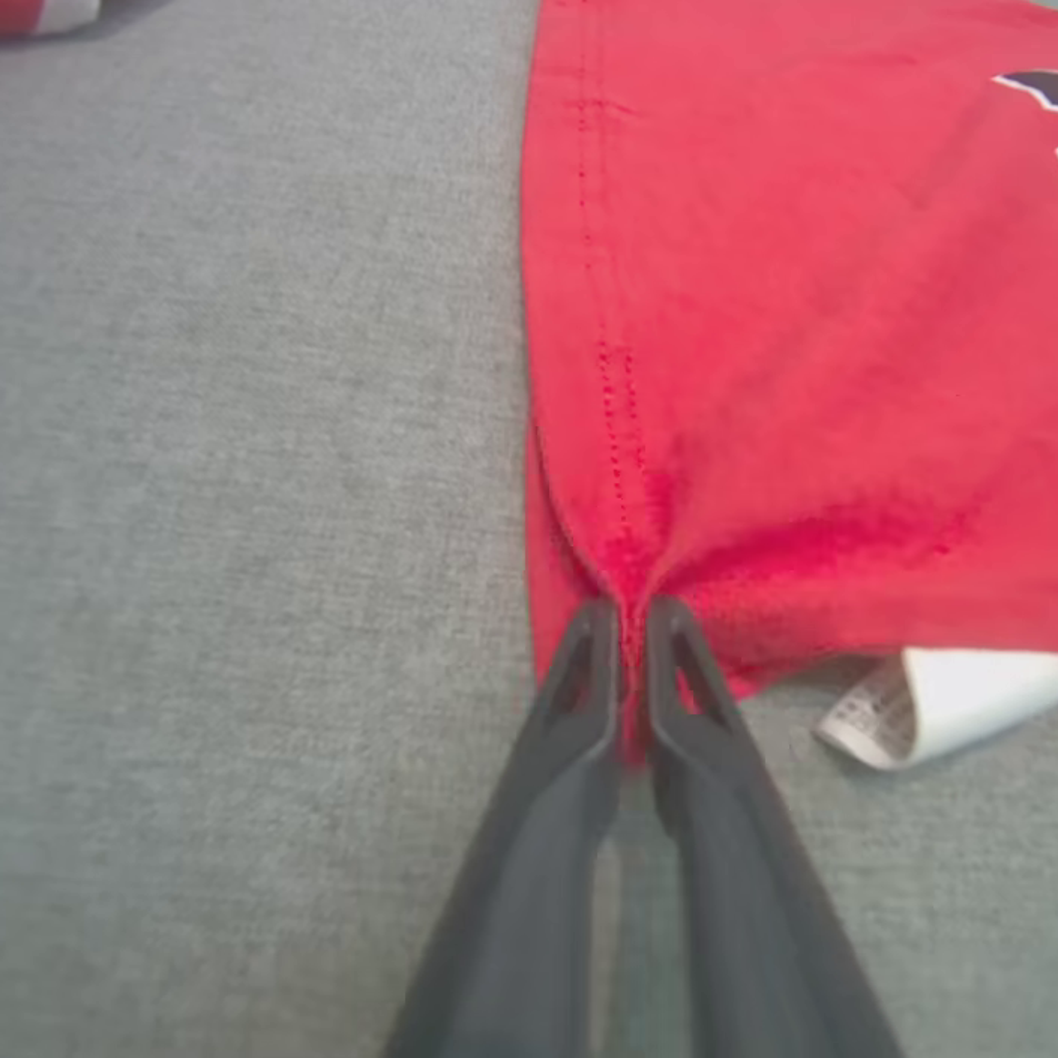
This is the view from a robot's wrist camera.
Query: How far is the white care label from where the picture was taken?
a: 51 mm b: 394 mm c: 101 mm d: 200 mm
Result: c
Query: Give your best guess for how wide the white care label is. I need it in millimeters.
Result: 15 mm.
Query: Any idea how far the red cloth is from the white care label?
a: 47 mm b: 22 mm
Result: a
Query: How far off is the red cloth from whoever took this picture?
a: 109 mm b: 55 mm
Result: a
